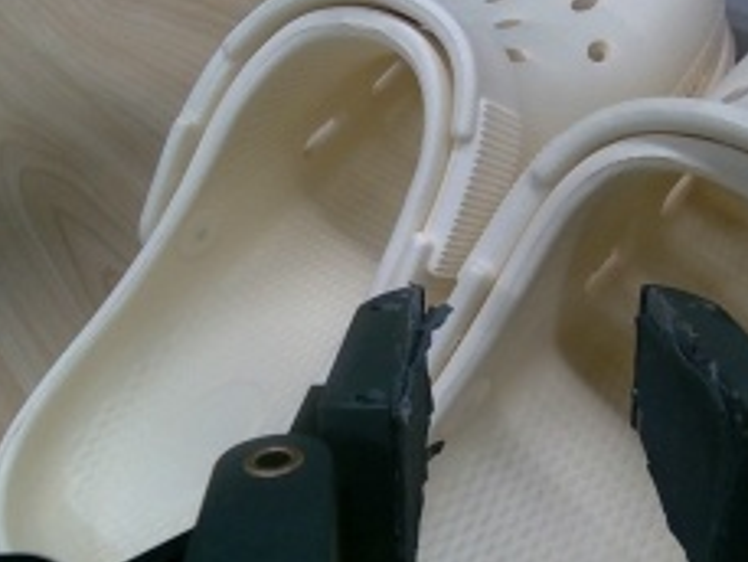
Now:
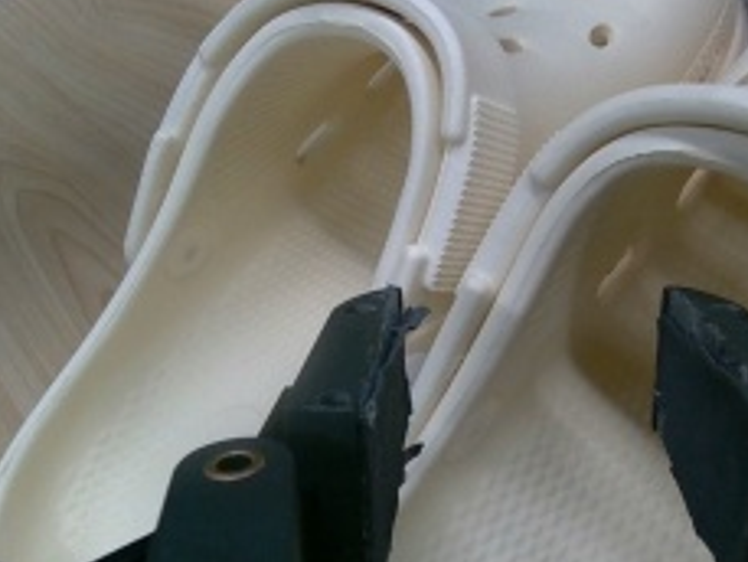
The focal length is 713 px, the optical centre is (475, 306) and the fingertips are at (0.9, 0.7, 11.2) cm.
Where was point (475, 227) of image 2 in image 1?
[477, 219]
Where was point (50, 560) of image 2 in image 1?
[56, 520]
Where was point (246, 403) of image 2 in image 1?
[249, 379]
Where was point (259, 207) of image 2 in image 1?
[267, 194]
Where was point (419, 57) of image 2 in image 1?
[433, 60]
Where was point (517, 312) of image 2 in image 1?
[513, 296]
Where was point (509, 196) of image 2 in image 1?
[510, 192]
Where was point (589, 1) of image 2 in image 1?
[588, 18]
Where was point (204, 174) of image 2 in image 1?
[219, 161]
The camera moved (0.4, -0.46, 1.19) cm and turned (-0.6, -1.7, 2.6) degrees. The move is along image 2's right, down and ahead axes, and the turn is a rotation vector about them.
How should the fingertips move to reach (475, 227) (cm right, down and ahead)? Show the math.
Match in image 1: (477, 219)
Lens distortion: small
Corrected for the turn = (477, 219) rotated by (0.6, 1.7, -2.6) degrees = (494, 211)
Shift in x = 494 - 475 = 19 px
Pixels from centre = 494 - 475 = 19 px
Depth = (focal length · move right - pixels from centre · move ahead) / shift = (713 · 0.4 - 19 · 1.19) / 19 = (285.2 - 22.61) / 19 = 262.59 / 19 = 13.8 cm
Right of the camera = (x - centre x) · depth / focal length = (475 - 475) · 13.8 / 713 = 0.0 cm
Down from the camera = (y - centre y) · depth / focal length = (227 - 306) · 13.8 / 713 = -1.5 cm
Offset = (right, down, depth) - fingertips = (0.0, -1.5, 13.8) - (0.9, 0.7, 11.2) = (-0.9, -2.2, 2.6) cm
Between the fingers? no
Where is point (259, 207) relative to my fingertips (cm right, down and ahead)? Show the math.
Match in image 1: (267, 194)
Lens distortion: small
Corrected for the turn = (267, 194) rotated by (0.6, 1.7, -2.6) degrees = (284, 196)
Shift in x = 284 - 259 = 25 px
Pixels from centre = 284 - 475 = -191 px
Depth = (focal length · move right - pixels from centre · move ahead) / shift = (713 · 0.4 - (-191) · 1.19) / 25 = (285.2 - (-227.29)) / 25 = 512.49 / 25 = 20.5 cm
Right of the camera = (x - centre x) · depth / focal length = (259 - 475) · 20.5 / 713 = -6.2 cm
Down from the camera = (y - centre y) · depth / focal length = (207 - 306) · 20.5 / 713 = -2.8 cm
Offset = (right, down, depth) - fingertips = (-6.2, -2.8, 20.5) - (0.9, 0.7, 11.2) = (-7.1, -3.5, 9.3) cm
Between the fingers? no
